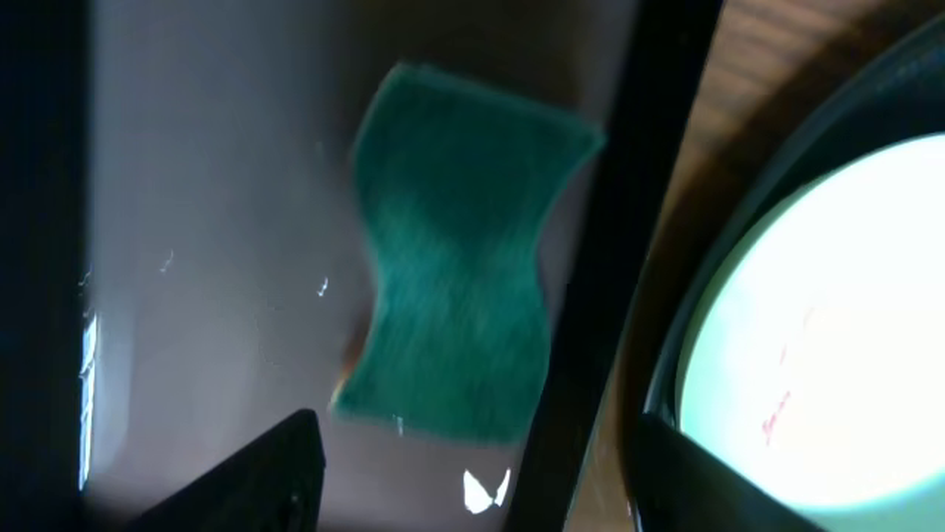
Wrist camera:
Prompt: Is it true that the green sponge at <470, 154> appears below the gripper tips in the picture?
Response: No.

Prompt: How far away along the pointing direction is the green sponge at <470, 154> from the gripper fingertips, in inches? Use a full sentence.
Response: The approach depth from the fingertips to the green sponge at <470, 154> is about 2.9 in.

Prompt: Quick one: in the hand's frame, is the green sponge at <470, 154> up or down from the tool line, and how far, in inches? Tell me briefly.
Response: Move the gripper 1.5 in up.

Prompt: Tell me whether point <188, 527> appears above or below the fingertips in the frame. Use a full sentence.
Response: Point <188, 527> appears below the fingertips in the frame.

